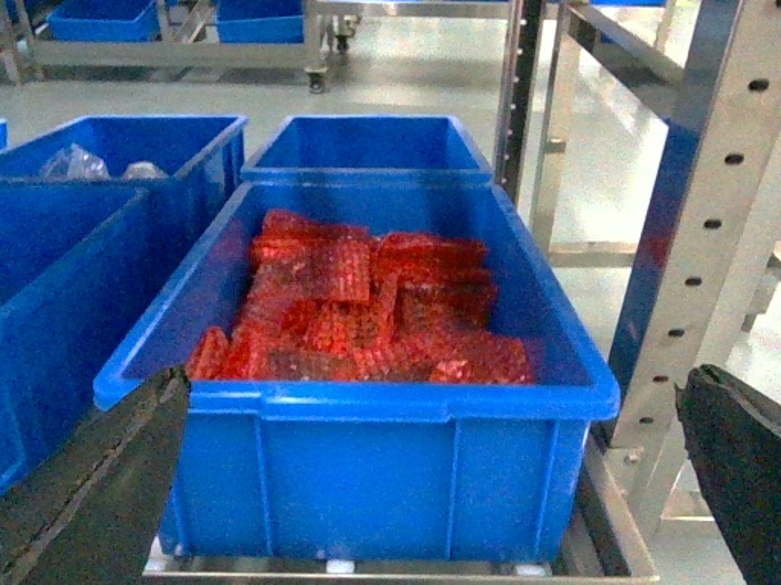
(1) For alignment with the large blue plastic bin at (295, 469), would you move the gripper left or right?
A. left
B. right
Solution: A. left
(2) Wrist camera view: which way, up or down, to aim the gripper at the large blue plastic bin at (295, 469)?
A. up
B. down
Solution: B. down
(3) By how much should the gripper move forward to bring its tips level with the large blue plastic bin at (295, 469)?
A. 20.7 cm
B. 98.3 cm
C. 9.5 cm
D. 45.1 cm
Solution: A. 20.7 cm
